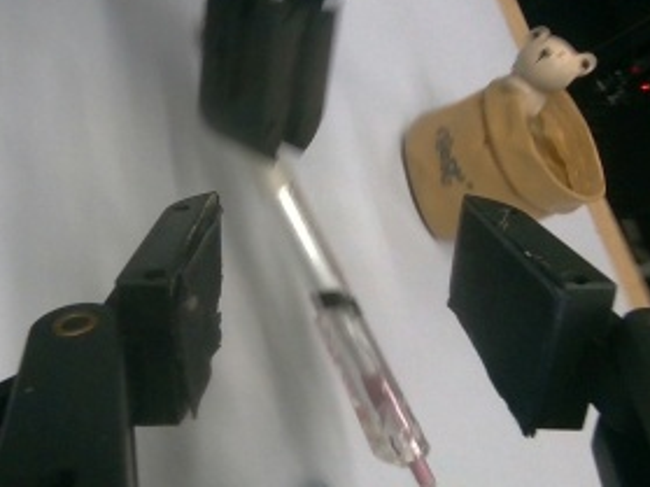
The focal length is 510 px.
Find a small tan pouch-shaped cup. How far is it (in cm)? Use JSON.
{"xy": [506, 154], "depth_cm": 24.2}
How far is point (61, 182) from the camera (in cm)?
18.2
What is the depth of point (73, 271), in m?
0.173
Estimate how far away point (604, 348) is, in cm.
7.0
